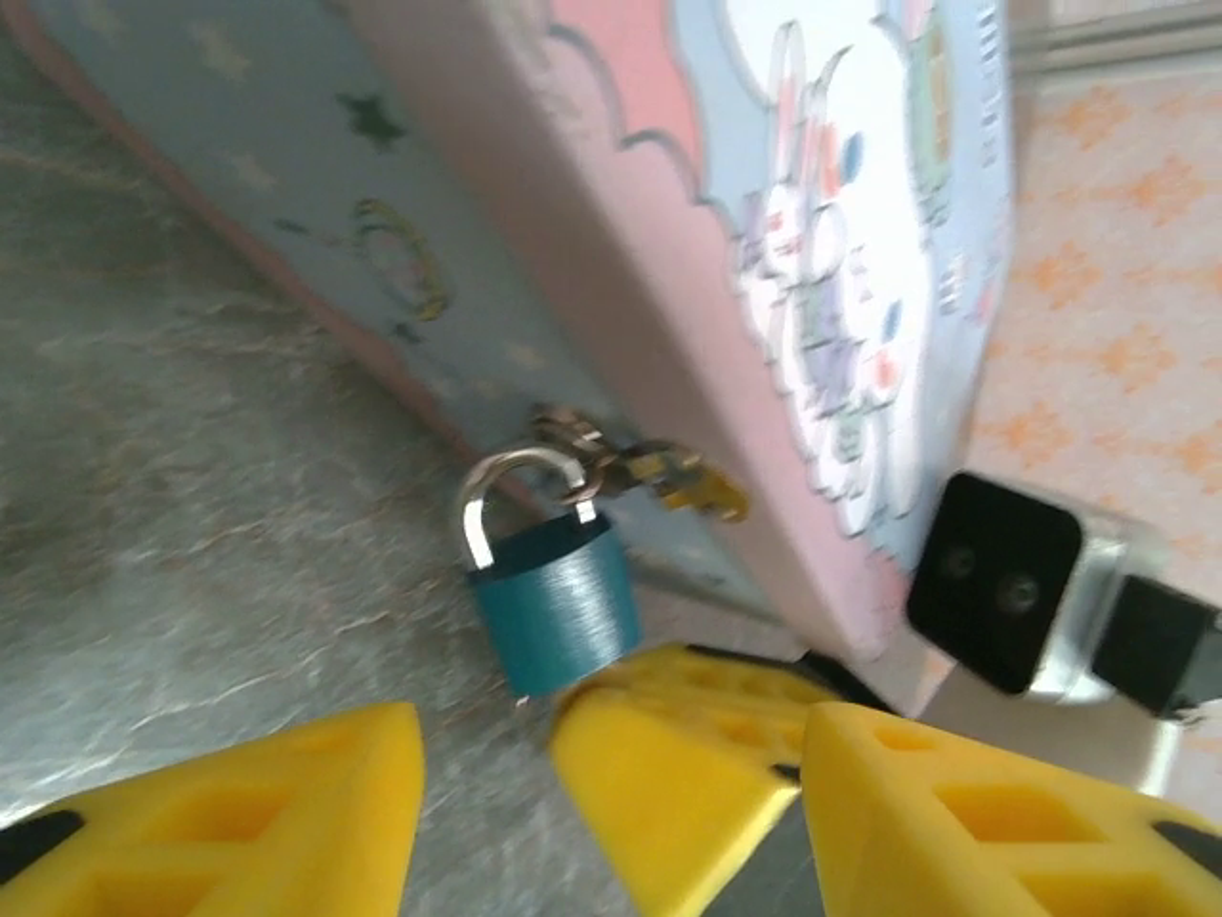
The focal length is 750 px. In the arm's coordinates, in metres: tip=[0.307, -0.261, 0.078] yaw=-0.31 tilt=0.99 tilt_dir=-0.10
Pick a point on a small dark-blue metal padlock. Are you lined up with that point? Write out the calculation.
Small dark-blue metal padlock: pixel (558, 616)
Spot straight below the gripper: (298, 607)
Error right in the image ≈ 0.016 m
Error up in the image ≈ 0.004 m
Image right, in the arm's axes = (cos(yaw), sin(yaw)) = (cos(-0.31), sin(-0.31)) = (0.952, -0.305)
Image up, in the arm's axes = (-sin(yaw), cos(yaw)) = (0.305, 0.952)
Move = error right × image right + error up × image up = 0.016 × (0.952, -0.305) + 0.004 × (0.305, 0.952) = (0.016, -0.001) m
Target = tip + move = (0.307, -0.261) + (0.016, -0.001) = (0.323, -0.262) m
Length of the move = √(0.016² + (-0.001)²) = 0.016 m
Lined up (within 0.02 m)? 0.016 < 0.02, so yes
